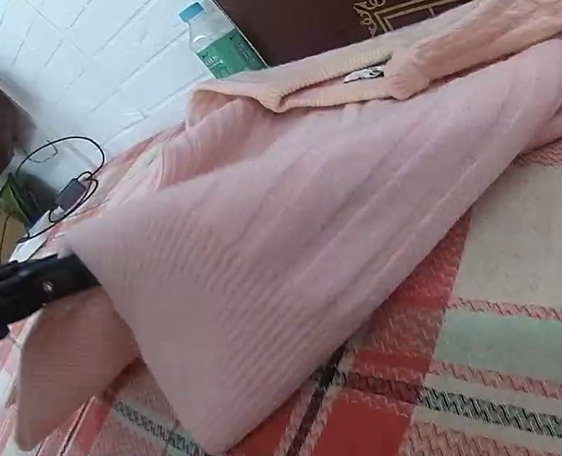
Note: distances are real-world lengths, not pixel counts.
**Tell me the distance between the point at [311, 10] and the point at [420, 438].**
0.466m.

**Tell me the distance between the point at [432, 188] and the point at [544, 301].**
0.065m.

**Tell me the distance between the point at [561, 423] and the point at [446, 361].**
0.048m.

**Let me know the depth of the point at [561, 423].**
0.098m.

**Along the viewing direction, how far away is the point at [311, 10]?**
0.458m.

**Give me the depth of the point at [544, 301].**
0.129m.

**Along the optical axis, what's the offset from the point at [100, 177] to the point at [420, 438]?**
-0.740m.

